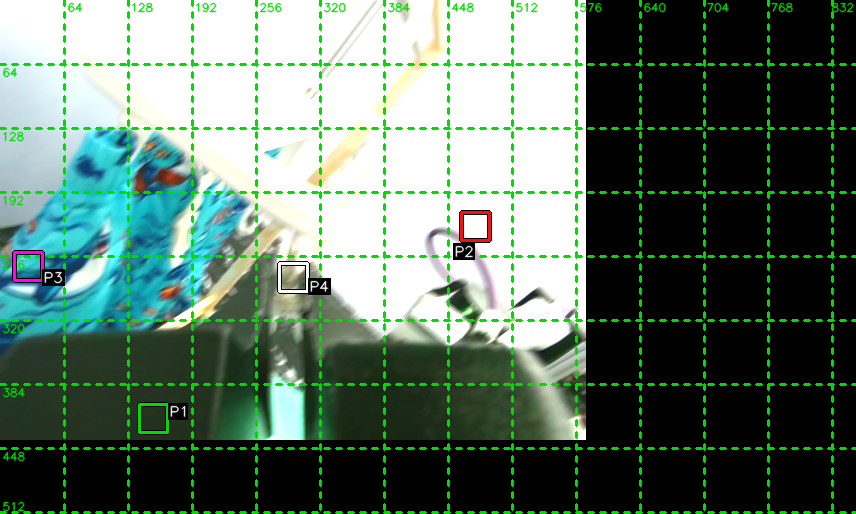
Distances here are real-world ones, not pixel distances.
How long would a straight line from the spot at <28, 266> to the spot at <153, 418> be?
approximately 21.5 cm
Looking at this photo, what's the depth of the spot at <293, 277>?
approximately 12.7 cm
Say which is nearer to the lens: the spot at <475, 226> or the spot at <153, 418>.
the spot at <153, 418>
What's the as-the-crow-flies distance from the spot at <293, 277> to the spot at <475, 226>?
approximately 97.1 cm
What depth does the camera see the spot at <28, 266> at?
approximately 19.8 cm
